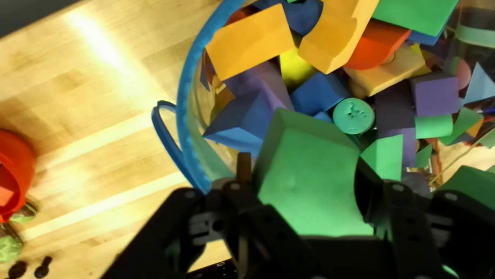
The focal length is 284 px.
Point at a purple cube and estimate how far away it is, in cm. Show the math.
Location: (434, 94)
Endpoints: (413, 97), (457, 90)
Apparent span = √((457 − 413)² + (97 − 90)²) = 45 px
Actual span ≈ 4.2 cm
Depth = focal length × actual span / apparent span = 284 × 4.2 / 45 = 26.5 cm
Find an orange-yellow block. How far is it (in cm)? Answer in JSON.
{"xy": [249, 47], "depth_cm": 23.0}
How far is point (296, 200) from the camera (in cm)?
13.8
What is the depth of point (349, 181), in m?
0.137
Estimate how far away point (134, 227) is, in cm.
56.1
